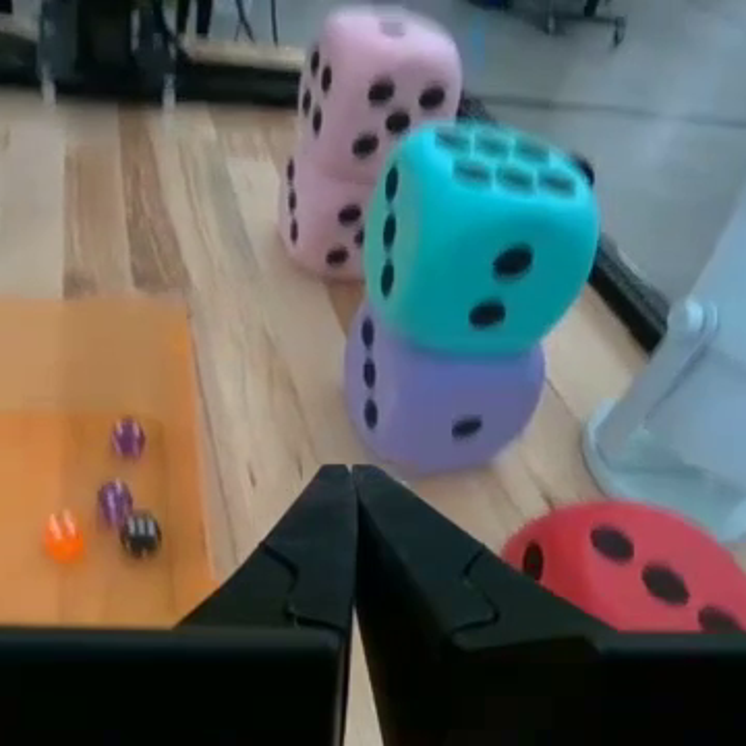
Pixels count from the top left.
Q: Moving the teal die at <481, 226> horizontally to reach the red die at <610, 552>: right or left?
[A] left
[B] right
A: B
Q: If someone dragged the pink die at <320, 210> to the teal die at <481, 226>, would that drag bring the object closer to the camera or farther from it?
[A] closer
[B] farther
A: A
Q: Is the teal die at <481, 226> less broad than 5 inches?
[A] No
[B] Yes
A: B
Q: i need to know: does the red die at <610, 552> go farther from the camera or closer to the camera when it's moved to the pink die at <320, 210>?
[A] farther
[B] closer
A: A
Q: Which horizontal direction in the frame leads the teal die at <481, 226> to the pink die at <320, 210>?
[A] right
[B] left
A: B
